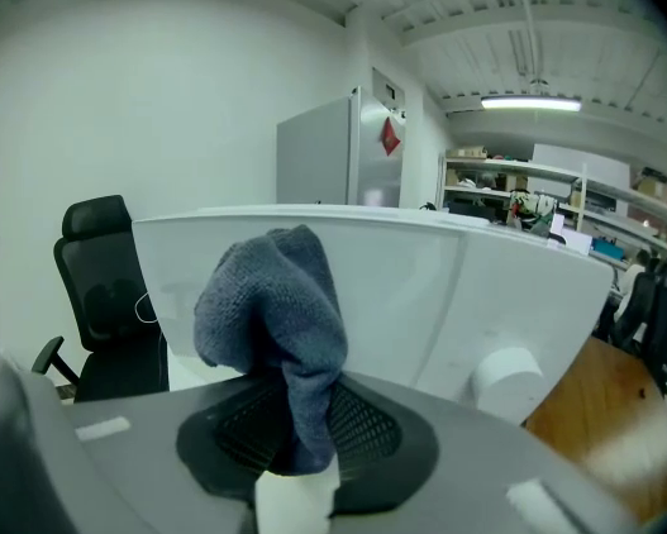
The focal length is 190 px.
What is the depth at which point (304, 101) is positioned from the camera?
1.072 metres

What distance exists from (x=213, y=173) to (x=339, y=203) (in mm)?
724

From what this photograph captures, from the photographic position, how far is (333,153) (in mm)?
760

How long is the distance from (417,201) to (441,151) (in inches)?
57.30

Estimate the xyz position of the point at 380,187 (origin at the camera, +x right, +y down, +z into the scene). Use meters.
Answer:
(0.228, -0.381, 0.881)

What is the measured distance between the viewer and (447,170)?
8.322 ft

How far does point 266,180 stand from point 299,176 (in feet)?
0.997

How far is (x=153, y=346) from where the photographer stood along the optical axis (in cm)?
62.3

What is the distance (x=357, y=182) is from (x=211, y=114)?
897mm

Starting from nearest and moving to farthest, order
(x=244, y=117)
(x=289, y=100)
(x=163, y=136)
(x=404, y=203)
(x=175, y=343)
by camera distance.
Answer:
(x=175, y=343) → (x=163, y=136) → (x=244, y=117) → (x=289, y=100) → (x=404, y=203)

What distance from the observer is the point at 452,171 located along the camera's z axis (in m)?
2.488

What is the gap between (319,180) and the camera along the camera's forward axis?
84.3cm

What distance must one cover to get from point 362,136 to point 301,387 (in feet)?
2.778

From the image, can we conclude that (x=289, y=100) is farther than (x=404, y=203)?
No

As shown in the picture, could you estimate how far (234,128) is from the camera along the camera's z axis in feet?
2.841

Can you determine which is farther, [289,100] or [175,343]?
[289,100]

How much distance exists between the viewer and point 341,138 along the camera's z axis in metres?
0.720

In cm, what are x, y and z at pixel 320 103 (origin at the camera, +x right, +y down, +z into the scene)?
(-6.8, -119.2, 114.7)

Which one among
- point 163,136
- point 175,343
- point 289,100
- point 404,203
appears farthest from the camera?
point 404,203

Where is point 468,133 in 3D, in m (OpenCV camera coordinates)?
(2.276, -2.211, 2.480)

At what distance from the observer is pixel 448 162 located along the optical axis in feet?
8.039

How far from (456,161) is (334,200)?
2.644 m

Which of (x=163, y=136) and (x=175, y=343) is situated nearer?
(x=175, y=343)
